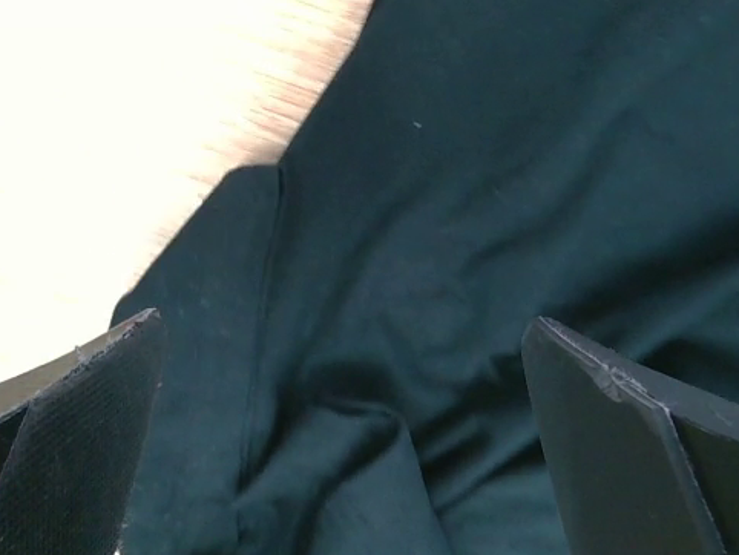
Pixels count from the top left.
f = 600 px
- 3D dist the spot at (x=51, y=243) to the spot at (x=221, y=356): 7.6 cm
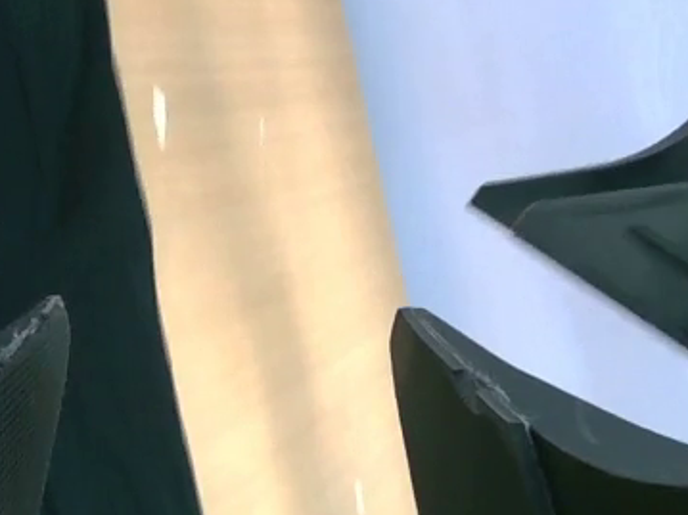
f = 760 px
- 3D dist the spot at (x=483, y=177) to the spot at (x=349, y=119): 14.4 cm
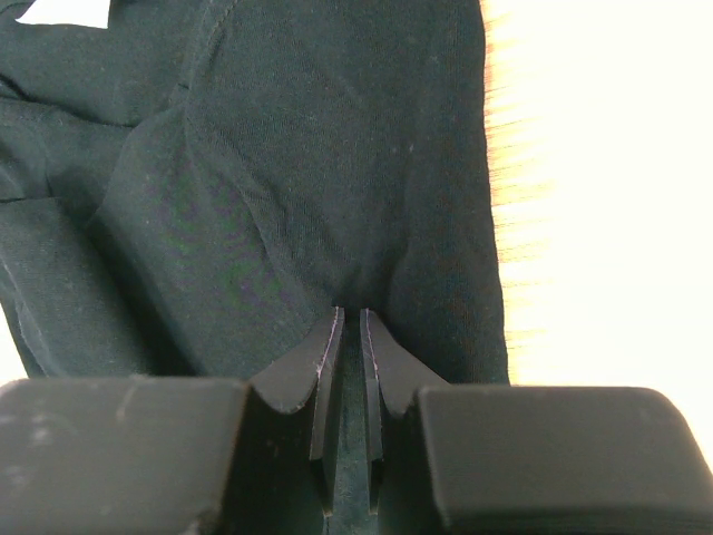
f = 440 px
- 3D dist the spot at (x=225, y=124) to the spot at (x=401, y=162): 5.8 cm
